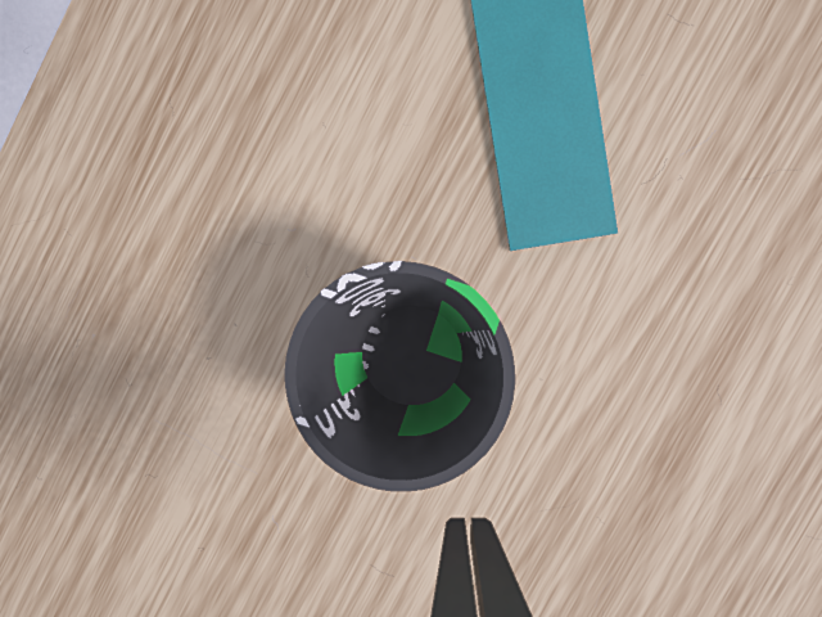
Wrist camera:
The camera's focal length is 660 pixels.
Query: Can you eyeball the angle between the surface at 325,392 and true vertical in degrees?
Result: Around 12 degrees.
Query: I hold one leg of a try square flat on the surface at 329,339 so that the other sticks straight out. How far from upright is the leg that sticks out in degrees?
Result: Around 78 degrees.
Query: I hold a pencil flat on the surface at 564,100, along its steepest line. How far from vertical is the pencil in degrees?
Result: Around 90 degrees.
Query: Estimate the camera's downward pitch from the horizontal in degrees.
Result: Around 85 degrees.
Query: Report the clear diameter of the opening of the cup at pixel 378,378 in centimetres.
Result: Around 4.2 cm.
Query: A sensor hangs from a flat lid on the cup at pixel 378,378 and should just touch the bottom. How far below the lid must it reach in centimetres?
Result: Around 3.8 cm.
